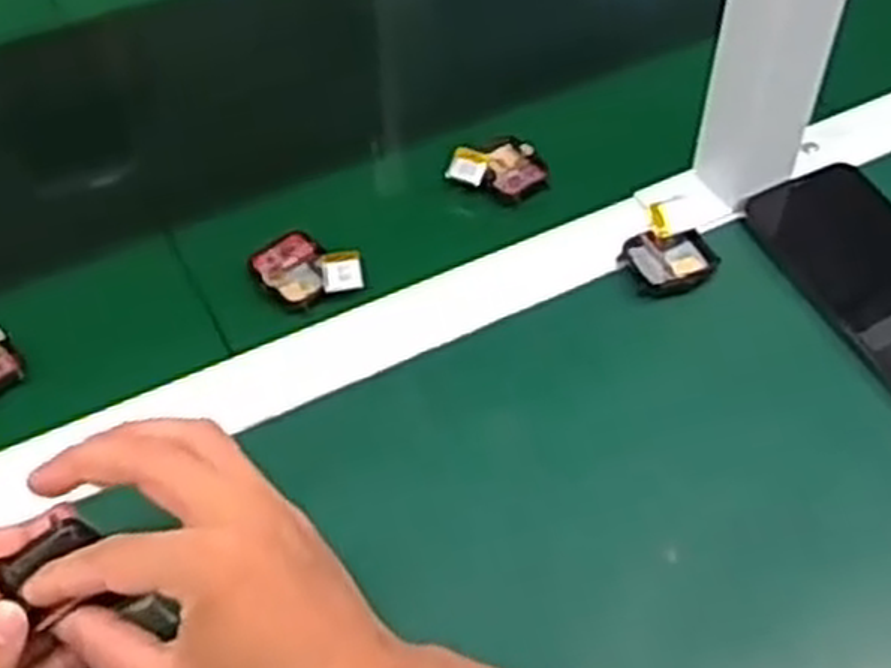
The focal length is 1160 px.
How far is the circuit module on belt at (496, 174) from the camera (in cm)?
65.8
